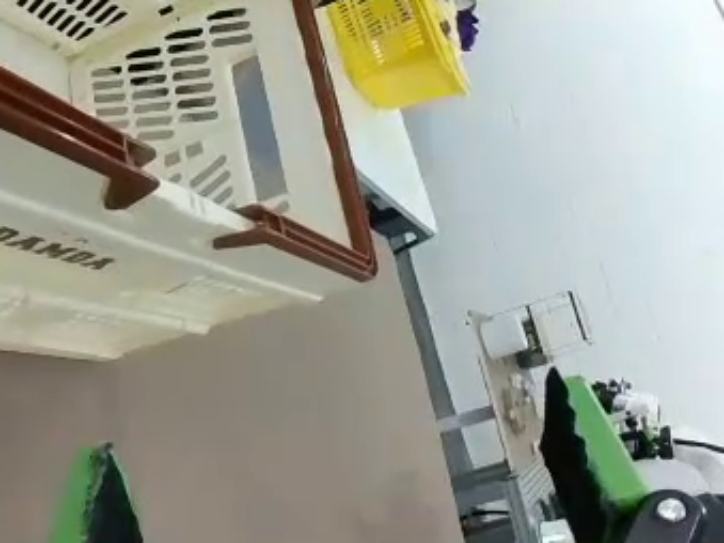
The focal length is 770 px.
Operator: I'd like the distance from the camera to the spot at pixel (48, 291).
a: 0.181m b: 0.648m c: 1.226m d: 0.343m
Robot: d
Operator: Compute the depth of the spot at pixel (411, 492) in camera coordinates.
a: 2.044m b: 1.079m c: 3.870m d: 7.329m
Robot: b
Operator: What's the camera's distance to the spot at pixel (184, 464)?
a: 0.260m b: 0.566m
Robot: b
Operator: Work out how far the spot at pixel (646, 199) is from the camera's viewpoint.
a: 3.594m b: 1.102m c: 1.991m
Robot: a
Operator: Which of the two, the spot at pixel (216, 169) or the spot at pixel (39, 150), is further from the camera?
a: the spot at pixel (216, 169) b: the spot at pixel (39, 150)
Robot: a
